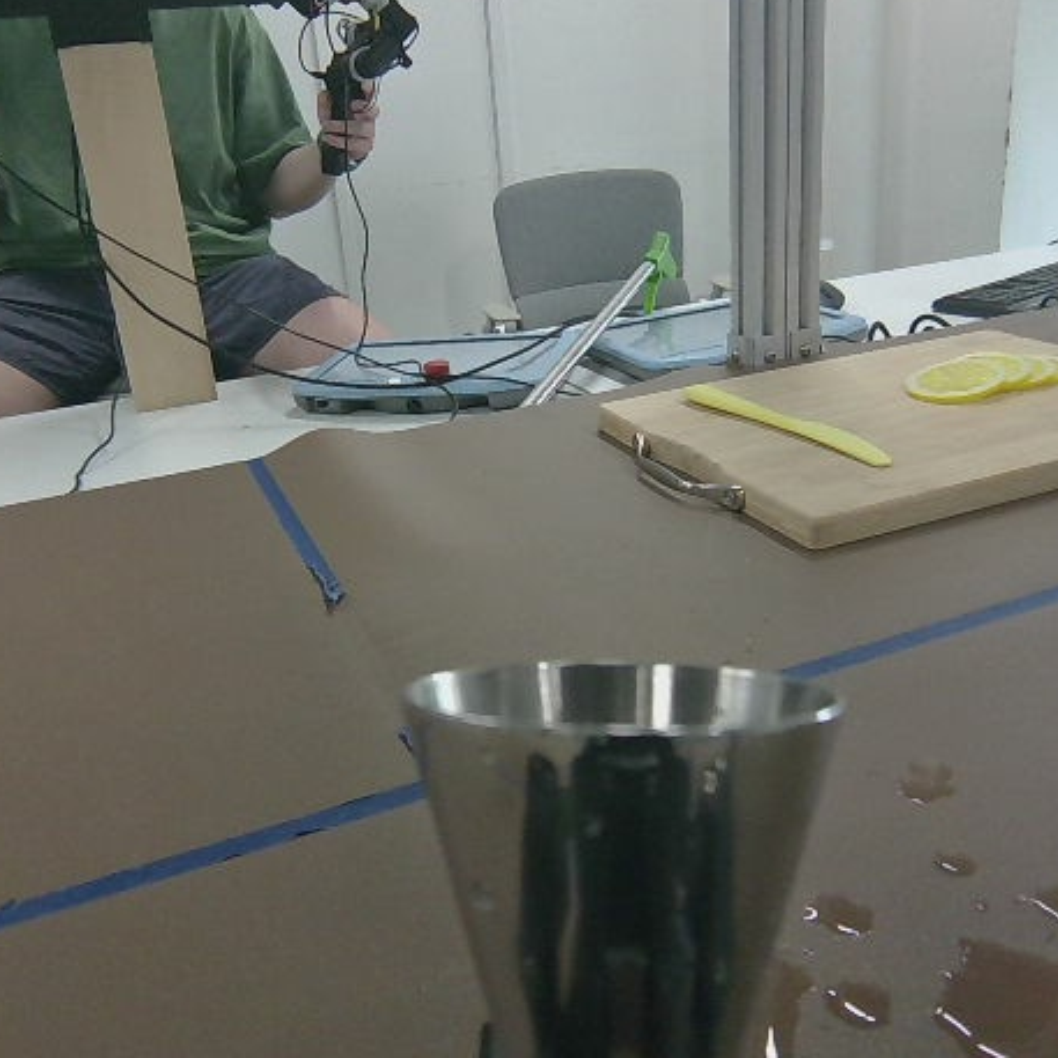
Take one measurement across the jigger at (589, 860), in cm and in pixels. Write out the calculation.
Physical span ≈ 5.9 cm
Edges: (447, 860), (799, 860)
Apparent span = 799 - 447 = 352 px
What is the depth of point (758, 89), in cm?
72.9
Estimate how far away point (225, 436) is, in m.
1.14
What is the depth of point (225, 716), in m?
0.41
